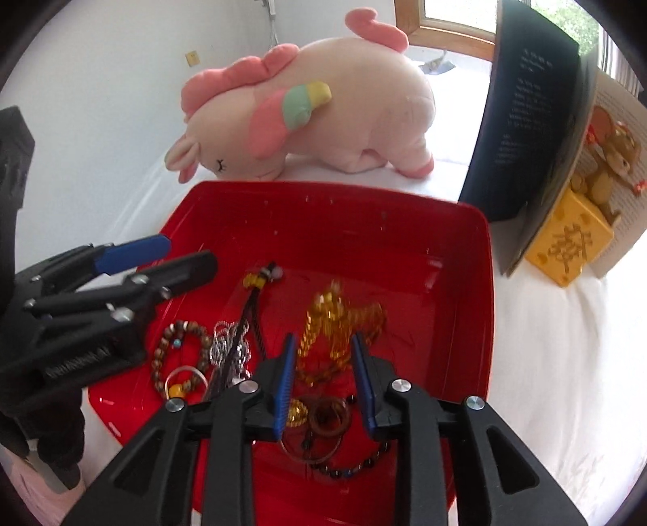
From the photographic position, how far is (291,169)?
0.955ft

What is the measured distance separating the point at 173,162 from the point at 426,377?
301 mm

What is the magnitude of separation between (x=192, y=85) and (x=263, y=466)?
34.1 cm

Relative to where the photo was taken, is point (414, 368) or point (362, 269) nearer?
point (414, 368)

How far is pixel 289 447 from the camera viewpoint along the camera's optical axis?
0.142 metres

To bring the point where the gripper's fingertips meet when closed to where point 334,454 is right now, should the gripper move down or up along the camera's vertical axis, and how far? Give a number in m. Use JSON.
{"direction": "down", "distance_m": 0.085}

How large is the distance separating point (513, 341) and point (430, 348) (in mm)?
74

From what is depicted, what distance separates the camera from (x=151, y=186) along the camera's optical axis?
0.372 metres

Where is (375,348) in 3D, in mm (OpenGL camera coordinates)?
(38, -53, -173)

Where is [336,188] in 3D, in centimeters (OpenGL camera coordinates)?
(0.9, 6.3, -17.1)

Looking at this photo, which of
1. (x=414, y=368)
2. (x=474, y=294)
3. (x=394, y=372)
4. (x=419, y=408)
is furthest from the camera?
(x=414, y=368)

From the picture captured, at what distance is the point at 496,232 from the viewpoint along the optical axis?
0.202 m

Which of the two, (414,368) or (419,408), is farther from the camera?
(414,368)

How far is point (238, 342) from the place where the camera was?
0.608ft

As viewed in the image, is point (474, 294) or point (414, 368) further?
point (414, 368)

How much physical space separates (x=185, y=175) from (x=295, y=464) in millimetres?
325

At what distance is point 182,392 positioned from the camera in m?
0.167

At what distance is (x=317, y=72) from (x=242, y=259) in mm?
192

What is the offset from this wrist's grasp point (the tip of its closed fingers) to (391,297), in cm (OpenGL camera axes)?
(5.3, 1.9, -6.1)

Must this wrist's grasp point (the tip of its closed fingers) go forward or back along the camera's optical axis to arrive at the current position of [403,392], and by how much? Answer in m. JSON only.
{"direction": "back", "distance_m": 0.058}

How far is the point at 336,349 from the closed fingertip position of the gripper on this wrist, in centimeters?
4.8

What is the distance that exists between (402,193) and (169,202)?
340 mm

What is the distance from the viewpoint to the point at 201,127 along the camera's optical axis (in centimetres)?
19.2

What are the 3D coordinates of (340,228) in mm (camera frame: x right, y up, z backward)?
(15, 40, -207)

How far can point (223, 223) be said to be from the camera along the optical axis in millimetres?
252

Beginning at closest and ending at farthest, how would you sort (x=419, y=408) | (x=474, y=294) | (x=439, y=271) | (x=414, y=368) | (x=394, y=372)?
1. (x=419, y=408)
2. (x=394, y=372)
3. (x=474, y=294)
4. (x=414, y=368)
5. (x=439, y=271)

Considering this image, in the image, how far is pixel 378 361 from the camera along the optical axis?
0.312 ft
